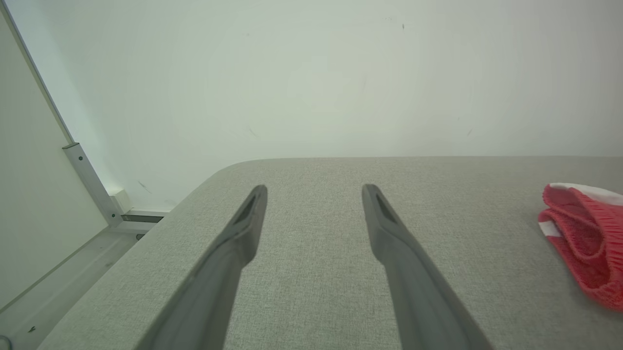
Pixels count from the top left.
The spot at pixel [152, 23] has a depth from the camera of 0.596 metres.
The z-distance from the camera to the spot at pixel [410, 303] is 0.065 metres.
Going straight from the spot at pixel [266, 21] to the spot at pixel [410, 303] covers 0.662 metres.
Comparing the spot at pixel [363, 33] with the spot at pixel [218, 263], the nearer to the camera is the spot at pixel [218, 263].
